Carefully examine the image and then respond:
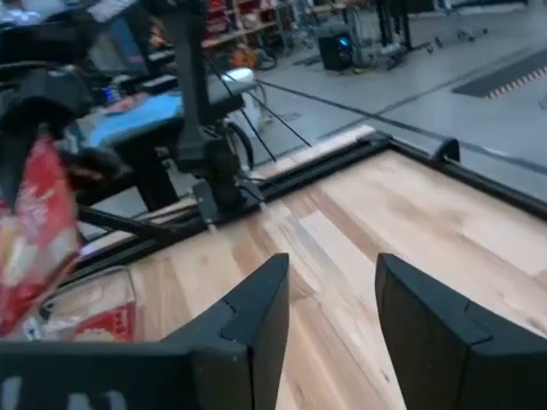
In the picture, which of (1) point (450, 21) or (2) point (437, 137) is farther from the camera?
(1) point (450, 21)

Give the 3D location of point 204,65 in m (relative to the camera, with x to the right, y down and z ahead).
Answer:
(-0.122, -0.251, 0.669)

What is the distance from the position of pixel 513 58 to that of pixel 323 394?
4.312 m

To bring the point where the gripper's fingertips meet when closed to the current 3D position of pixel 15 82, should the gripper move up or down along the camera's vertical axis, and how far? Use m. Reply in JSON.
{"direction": "up", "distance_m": 0.147}

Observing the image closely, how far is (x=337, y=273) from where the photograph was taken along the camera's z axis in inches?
20.23

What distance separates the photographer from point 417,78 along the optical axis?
3.834 meters

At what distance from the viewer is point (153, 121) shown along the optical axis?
40.29 inches

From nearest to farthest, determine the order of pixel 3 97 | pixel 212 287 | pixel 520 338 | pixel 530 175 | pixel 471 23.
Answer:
1. pixel 520 338
2. pixel 3 97
3. pixel 212 287
4. pixel 530 175
5. pixel 471 23

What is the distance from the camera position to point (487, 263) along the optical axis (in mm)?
445

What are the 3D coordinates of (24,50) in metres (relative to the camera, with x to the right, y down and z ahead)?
(-0.278, -0.173, 0.429)

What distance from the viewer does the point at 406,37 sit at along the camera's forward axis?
470.8 cm

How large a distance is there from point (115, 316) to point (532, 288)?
482mm

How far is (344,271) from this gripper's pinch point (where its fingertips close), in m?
0.421

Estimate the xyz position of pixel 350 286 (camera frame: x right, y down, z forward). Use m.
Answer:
(0.104, 0.109, 0.487)

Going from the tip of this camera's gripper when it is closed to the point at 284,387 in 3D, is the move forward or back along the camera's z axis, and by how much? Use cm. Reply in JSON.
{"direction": "forward", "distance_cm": 28.1}

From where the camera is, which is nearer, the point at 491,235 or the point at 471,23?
the point at 491,235

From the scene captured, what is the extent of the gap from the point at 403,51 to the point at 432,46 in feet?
1.277

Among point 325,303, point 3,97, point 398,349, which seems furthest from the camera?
point 325,303

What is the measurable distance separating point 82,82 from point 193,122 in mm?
267

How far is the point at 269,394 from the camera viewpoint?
7.9 cm

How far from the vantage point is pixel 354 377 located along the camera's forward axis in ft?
1.224

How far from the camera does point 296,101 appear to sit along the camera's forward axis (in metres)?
4.448

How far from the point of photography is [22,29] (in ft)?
1.395

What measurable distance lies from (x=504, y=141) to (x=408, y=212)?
222.4 centimetres

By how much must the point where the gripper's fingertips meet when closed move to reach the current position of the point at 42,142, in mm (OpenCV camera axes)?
(-249, -81, 276)

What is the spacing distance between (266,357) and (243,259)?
54.6cm
